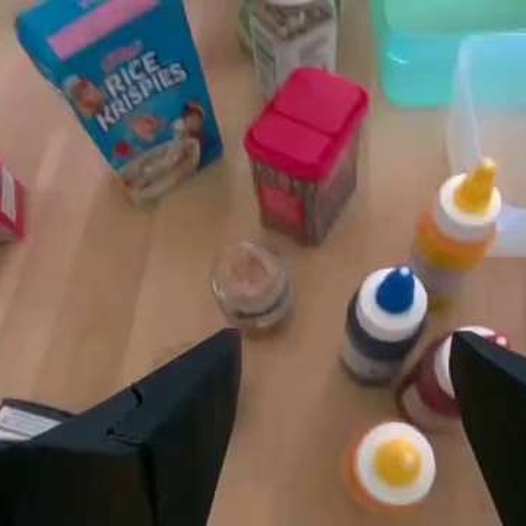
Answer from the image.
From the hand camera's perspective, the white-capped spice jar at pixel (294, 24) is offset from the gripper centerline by 9.6 cm up.
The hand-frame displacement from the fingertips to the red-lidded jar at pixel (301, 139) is 1.0 cm left, 3.5 cm up and 15.3 cm forward.
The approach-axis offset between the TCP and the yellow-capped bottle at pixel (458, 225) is 10.4 cm.
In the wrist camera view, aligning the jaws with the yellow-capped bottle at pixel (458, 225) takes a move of 5.8 cm right and 0.2 cm up.
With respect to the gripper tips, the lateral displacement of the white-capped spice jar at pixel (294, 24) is 1.5 cm left.
